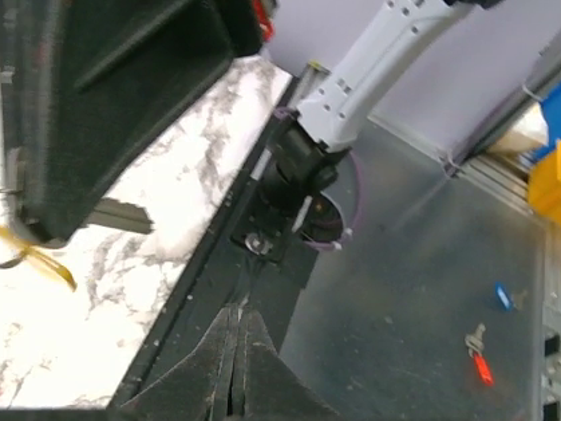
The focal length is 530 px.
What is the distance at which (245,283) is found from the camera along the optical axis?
624mm

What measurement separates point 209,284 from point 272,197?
5.96 inches

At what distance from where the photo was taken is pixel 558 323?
0.826 meters

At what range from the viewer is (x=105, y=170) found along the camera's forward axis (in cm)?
13.6

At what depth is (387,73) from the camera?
0.533 meters

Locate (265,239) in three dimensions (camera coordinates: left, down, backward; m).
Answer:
(0.019, 0.037, -0.668)

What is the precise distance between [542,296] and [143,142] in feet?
2.790

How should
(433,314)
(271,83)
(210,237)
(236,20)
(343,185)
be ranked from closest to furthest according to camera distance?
1. (236,20)
2. (210,237)
3. (433,314)
4. (343,185)
5. (271,83)

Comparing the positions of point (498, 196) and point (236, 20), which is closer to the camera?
point (236, 20)

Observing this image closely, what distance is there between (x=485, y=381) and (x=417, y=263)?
0.607 feet

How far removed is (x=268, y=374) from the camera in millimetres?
94

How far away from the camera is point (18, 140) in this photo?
122 mm

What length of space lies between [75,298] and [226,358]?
47.3 cm

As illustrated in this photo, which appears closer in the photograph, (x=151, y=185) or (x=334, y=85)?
(x=334, y=85)

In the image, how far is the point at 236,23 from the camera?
163 millimetres

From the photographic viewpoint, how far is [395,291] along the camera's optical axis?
28.25 inches

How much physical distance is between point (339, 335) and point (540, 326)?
14.45 inches

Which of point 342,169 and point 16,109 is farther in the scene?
point 342,169

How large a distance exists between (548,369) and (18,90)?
0.821 m

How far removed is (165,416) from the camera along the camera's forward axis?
74 millimetres

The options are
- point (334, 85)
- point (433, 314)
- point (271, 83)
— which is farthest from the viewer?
point (271, 83)

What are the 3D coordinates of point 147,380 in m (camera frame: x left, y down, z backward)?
(0.134, 0.171, -0.513)

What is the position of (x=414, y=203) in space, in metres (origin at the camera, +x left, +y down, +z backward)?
(-0.209, -0.010, -0.834)
